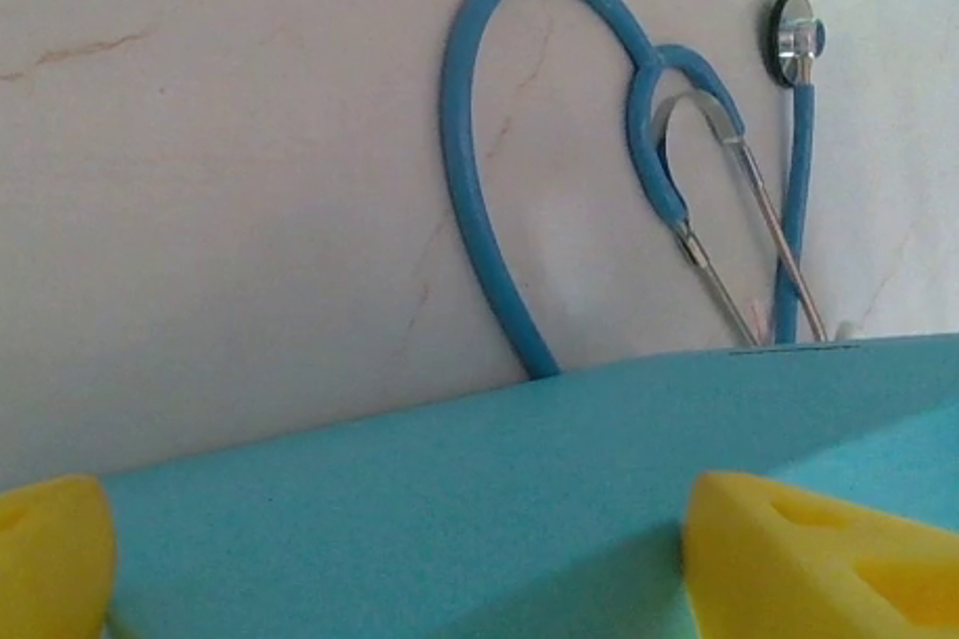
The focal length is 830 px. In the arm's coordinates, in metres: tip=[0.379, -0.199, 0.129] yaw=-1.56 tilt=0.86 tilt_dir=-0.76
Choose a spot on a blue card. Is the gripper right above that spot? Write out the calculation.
Blue card: pixel (424, 508)
Going straight down, the gripper lands at: (395, 519)
Offset right in the image ~ 0.017 m
Offset up in the image ~ -0.004 m
Image right, in the arm's axes = (cos(yaw), sin(yaw)) = (cos(-1.56), sin(-1.56)) = (0.011, -1.000)
Image up, in the arm's axes = (-sin(yaw), cos(yaw)) = (1.000, 0.011)
Move = offset right * image right + offset up * image up = 0.017 * (0.011, -1.000) + (-0.004) * (1.000, 0.011) = (-0.004, -0.017) m
Goal = tip + move = (0.379, -0.199) + (-0.004, -0.017) = (0.375, -0.216) m
Distance to move = sqrt((-0.004)**2 + (-0.017)**2) = 0.017 m
Lined up (within 0.02 m)? 0.017 < 0.02, so yes
